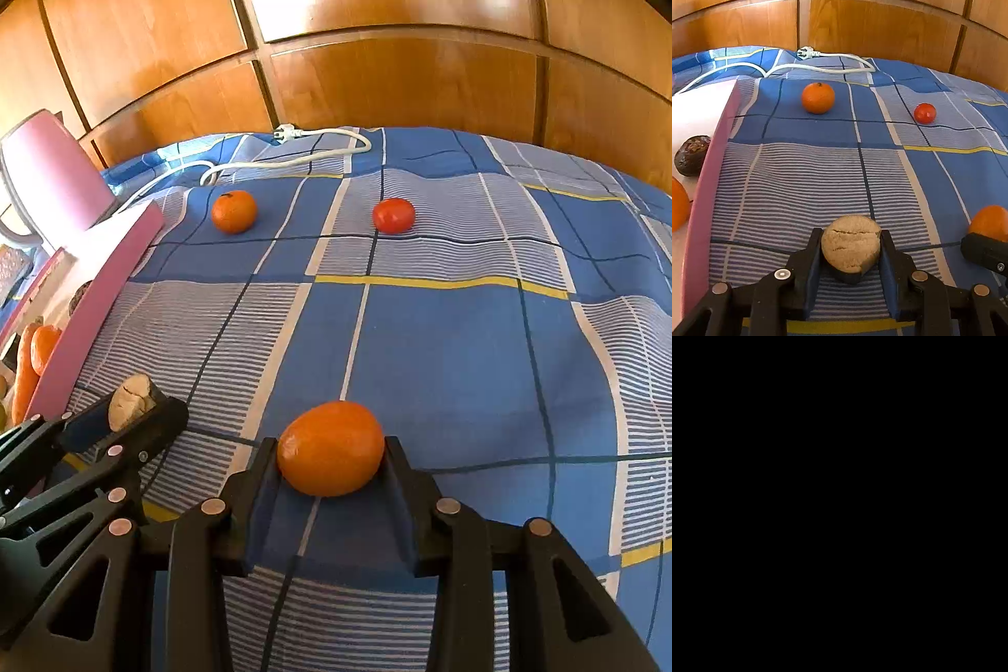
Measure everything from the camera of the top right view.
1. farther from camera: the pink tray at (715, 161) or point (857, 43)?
Point (857, 43).
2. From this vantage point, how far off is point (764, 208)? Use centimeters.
13.6 cm.
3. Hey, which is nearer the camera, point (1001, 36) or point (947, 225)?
Point (947, 225).
